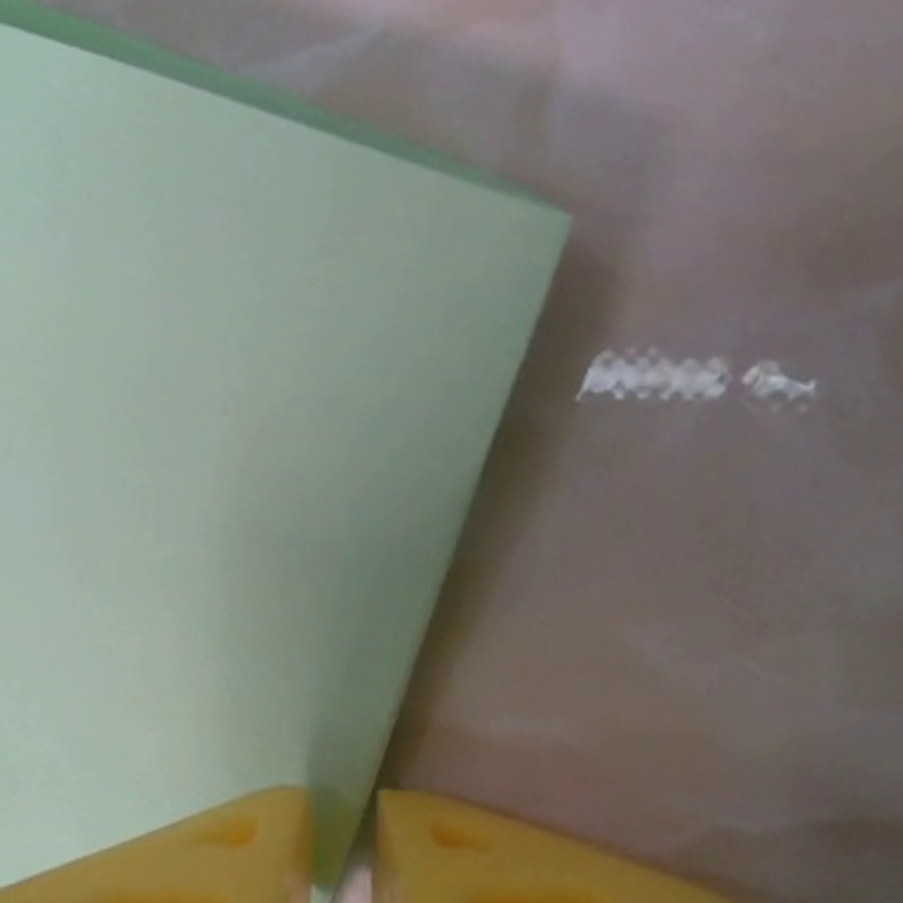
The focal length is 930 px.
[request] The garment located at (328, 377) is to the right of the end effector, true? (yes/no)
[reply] I don't see the garment anywhere in the frame.
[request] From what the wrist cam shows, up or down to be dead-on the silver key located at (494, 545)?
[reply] I can't see the silver key here.
[request] Specify the displacement of the fingertips to the sheet located at (62, 445), resolved along the gripper's left-right, up-down and forward-back axes. Roughly is fine.
[reply] It needs 3 cm left, 3 cm up and 3 cm forward.
